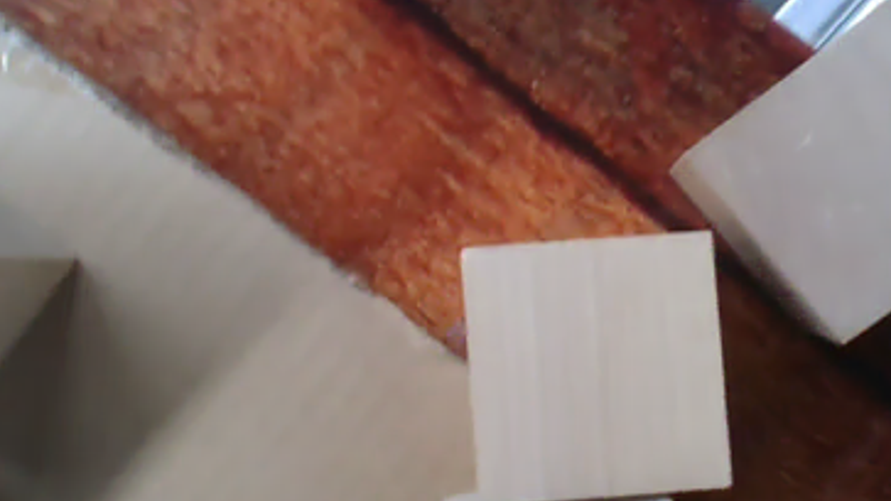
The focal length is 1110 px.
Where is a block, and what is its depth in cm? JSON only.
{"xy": [595, 347], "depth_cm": 25.6}
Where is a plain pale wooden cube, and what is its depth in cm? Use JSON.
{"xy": [862, 175], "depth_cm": 25.5}
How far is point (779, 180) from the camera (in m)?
0.255
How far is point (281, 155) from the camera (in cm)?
31.7
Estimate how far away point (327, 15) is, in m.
0.315
